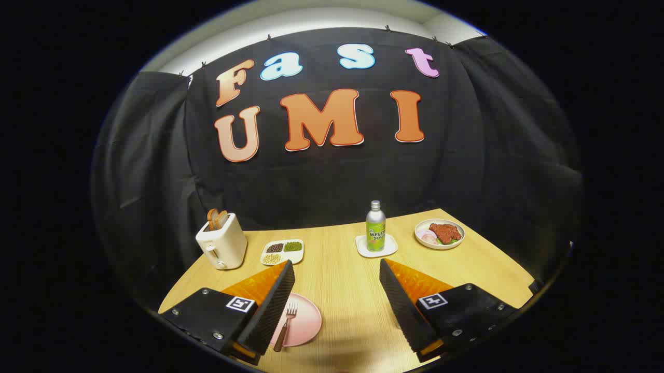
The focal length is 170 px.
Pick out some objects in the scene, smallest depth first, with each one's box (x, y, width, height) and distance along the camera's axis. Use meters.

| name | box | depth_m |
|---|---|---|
| fork with brown handle | [274, 302, 24, 50] | 0.313 |
| white toaster | [196, 213, 51, 57] | 0.433 |
| bread slice | [213, 210, 15, 19] | 0.477 |
| green bottle | [366, 200, 20, 52] | 0.489 |
| bread slice | [207, 208, 12, 23] | 0.497 |
| cooked meat | [429, 223, 32, 22] | 0.504 |
| white divided plate | [260, 239, 45, 27] | 0.522 |
| white divided plate | [355, 234, 43, 23] | 0.539 |
| orange letter | [280, 89, 84, 62] | 0.675 |
| orange letter | [390, 90, 34, 52] | 0.712 |
| orange letter | [214, 106, 46, 57] | 0.739 |

